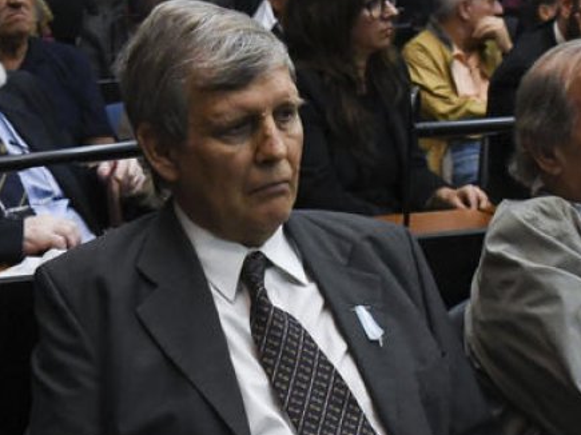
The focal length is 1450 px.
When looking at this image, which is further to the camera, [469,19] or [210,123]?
[469,19]

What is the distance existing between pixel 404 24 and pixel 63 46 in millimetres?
4155

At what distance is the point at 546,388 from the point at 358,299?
39 cm

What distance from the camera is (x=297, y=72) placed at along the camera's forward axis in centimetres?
515

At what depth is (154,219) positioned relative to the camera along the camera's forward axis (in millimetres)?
2697

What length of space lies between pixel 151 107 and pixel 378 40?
2.73m

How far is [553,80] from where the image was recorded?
299cm

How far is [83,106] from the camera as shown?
18.8 feet

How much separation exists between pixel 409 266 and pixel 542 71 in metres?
0.55

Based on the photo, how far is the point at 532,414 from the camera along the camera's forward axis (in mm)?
2786

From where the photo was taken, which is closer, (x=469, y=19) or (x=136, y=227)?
(x=136, y=227)

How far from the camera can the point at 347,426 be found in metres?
2.52

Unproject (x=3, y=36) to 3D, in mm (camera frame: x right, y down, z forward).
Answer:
(-1136, -716, 5708)

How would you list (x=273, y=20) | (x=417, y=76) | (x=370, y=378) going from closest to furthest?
(x=370, y=378) < (x=417, y=76) < (x=273, y=20)

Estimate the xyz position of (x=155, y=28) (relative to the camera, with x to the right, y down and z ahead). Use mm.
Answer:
(-246, -344, 2638)

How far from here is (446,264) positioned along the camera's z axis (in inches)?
135

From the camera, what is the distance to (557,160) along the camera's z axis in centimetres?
299

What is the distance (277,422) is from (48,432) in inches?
15.3

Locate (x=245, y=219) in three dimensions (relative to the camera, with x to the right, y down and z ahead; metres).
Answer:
(-0.08, 0.00, 2.60)

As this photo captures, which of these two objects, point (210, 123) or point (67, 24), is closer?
point (210, 123)

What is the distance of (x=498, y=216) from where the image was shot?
2.86m

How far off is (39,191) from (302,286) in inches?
71.8

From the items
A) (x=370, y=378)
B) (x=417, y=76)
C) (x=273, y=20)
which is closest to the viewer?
(x=370, y=378)
